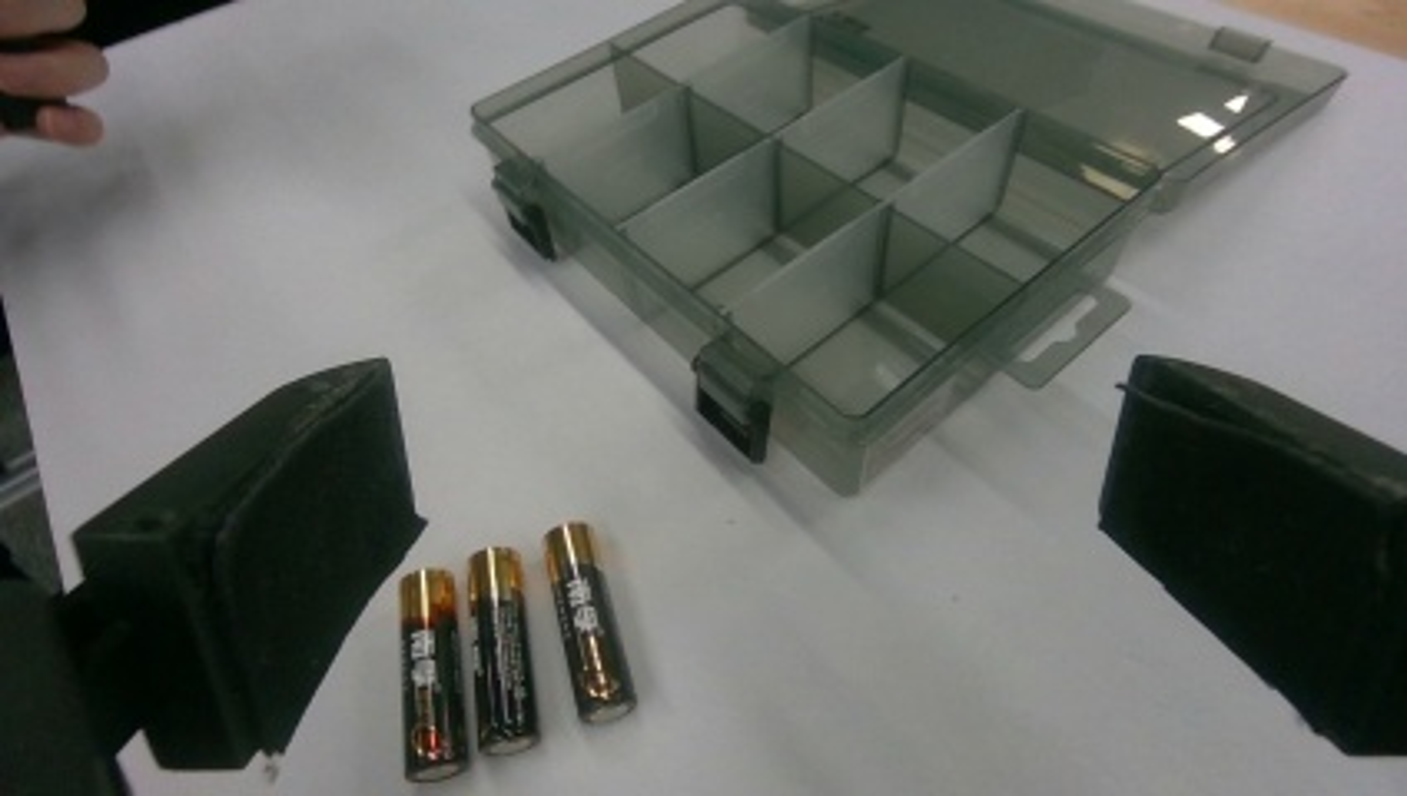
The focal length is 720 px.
What's the actual width across the black-and-gold AA battery located at (602, 688)? Give it in mm.

13

How long is the black-and-gold AA battery located at (602, 688) in actual size? Give it in mm.

50

